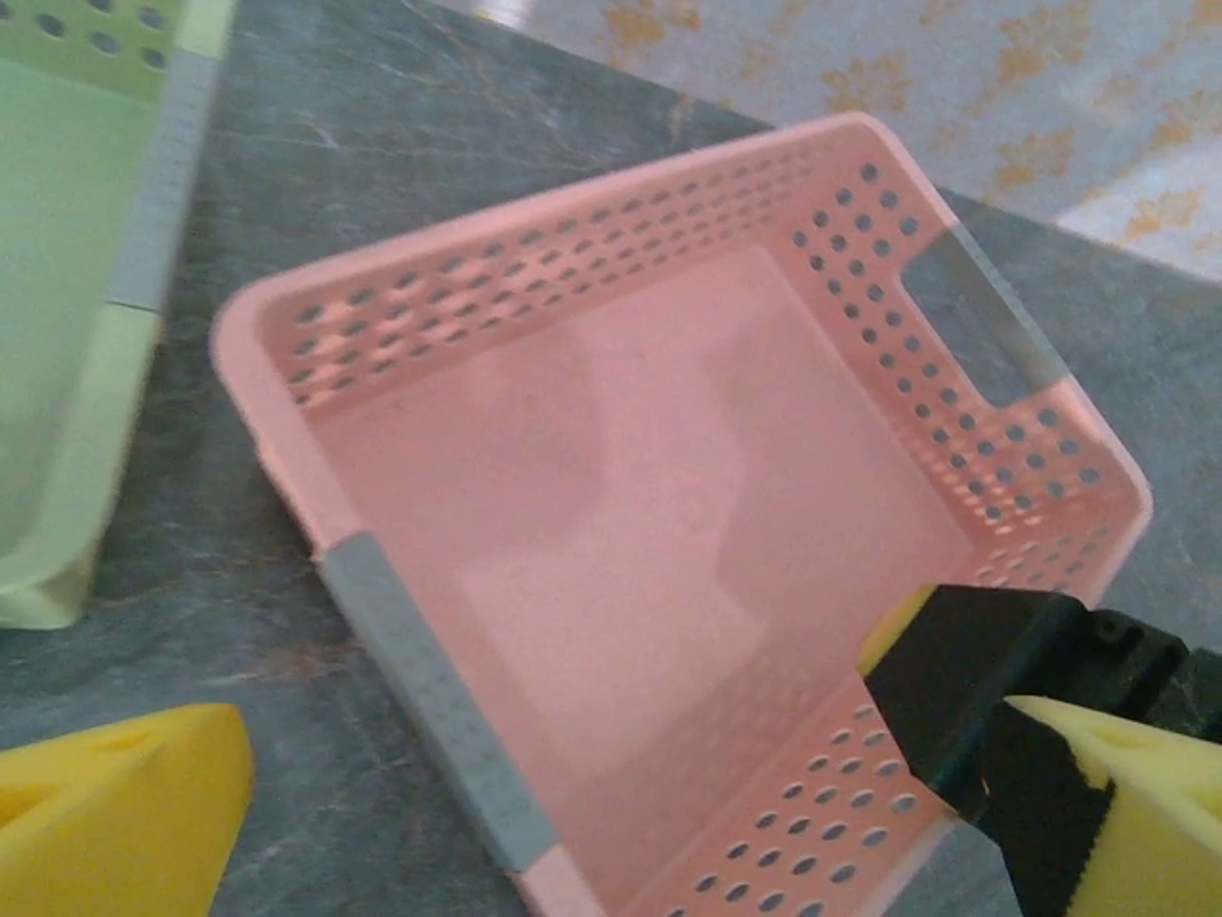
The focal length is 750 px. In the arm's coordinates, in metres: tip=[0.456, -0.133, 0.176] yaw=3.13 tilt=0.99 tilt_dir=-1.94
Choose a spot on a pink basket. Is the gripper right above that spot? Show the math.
Pink basket: at (646, 421)
Where the gripper would land: (444, 772)
Error right in the image ~ 0.093 m
Error up in the image ~ 0.140 m
Image right, in the arm's axes = (cos(yaw), sin(yaw)) = (cos(3.13), sin(3.13)) = (-1.000, 0.012)
Image up, in the arm's axes = (-sin(yaw), cos(yaw)) = (-0.012, -1.000)
Move = error right * image right + error up * image up = 0.093 * (-1.000, 0.012) + 0.140 * (-0.012, -1.000) = (-0.095, -0.139) m
Target = tip + move = (0.456, -0.133) + (-0.095, -0.139) = (0.361, -0.272) m
Length of the move = sqrt((-0.095)**2 + (-0.139)**2) = 0.168 m
Lined up (within 0.02 m)? 0.168 >= 0.02, so no
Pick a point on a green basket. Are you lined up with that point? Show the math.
Green basket: at (107, 81)
Where the gripper would land: (444, 772)
Error right in the image ~ -0.122 m
Error up in the image ~ 0.226 m
Image right, in the arm's axes = (cos(yaw), sin(yaw)) = (cos(3.13), sin(3.13)) = (-1.000, 0.012)
Image up, in the arm's axes = (-sin(yaw), cos(yaw)) = (-0.012, -1.000)
Move = error right * image right + error up * image up = -0.122 * (-1.000, 0.012) + 0.226 * (-0.012, -1.000) = (0.119, -0.227) m
Target = tip + move = (0.456, -0.133) + (0.119, -0.227) = (0.575, -0.360) m
Length of the move = sqrt(0.119**2 + (-0.227)**2) = 0.256 m
Lined up (within 0.02 m)? 0.256 >= 0.02, so no
